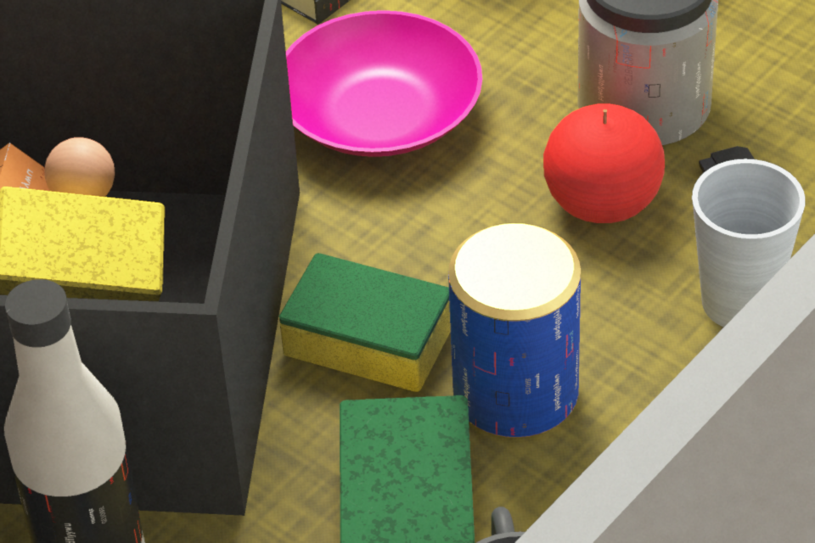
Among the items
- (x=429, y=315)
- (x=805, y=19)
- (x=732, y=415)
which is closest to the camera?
(x=732, y=415)

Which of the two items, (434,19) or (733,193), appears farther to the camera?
(434,19)

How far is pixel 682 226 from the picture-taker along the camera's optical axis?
155.8 cm

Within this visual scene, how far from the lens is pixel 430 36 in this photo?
5.431 feet

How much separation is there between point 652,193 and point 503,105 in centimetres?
15.0

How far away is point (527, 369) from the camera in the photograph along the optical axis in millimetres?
1398

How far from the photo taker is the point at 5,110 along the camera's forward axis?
5.092 feet

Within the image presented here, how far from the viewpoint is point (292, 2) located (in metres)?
1.713

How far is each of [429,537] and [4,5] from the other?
1.366 feet

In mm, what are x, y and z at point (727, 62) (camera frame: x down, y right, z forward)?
(-140, 214, 1661)

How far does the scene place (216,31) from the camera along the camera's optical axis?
1488 millimetres

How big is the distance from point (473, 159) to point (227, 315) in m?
0.327

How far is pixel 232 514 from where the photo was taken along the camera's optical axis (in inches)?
55.73

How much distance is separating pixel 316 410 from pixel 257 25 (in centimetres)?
23.2

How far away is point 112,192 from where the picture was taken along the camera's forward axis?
1595 millimetres

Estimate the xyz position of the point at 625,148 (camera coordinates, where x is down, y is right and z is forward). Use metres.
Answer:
(-0.075, 0.133, 1.516)

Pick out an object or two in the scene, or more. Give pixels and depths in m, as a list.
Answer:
- can [515,328]: 1.372 m
- bowl [381,82]: 1.655 m

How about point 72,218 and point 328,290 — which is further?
point 328,290
